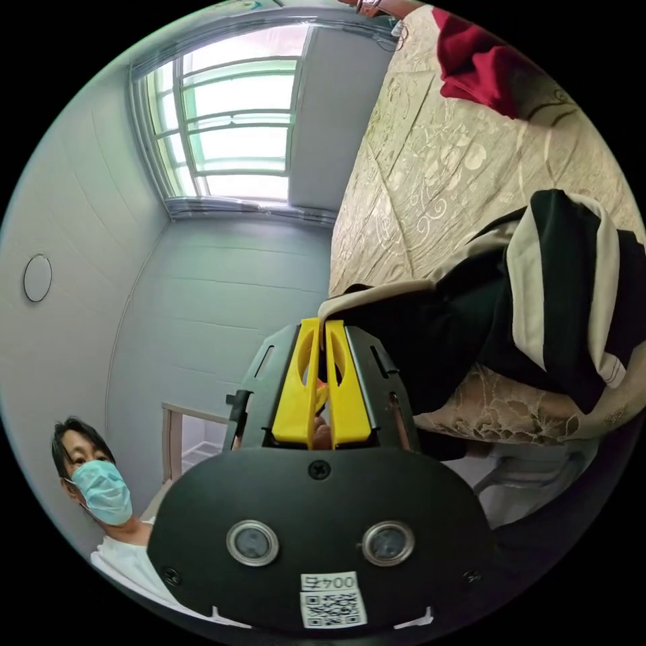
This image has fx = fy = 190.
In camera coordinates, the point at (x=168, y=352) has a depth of 2.38 meters.
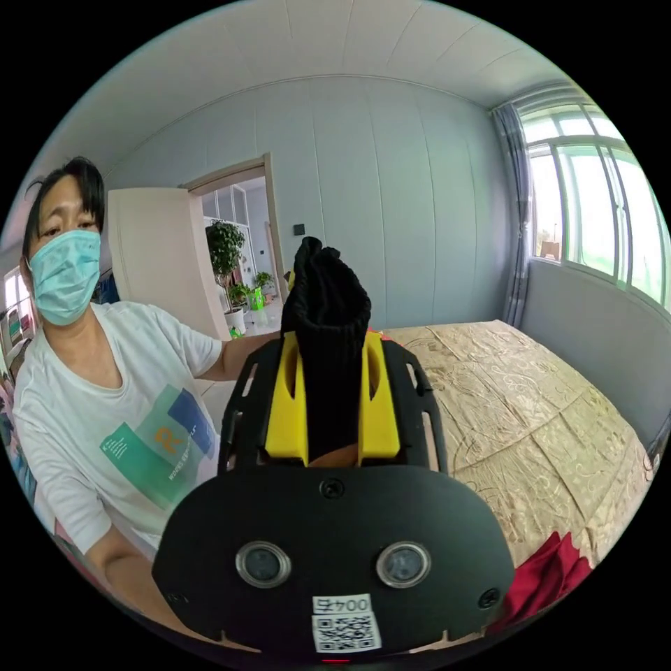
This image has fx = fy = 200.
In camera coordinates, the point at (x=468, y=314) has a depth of 2.83 meters.
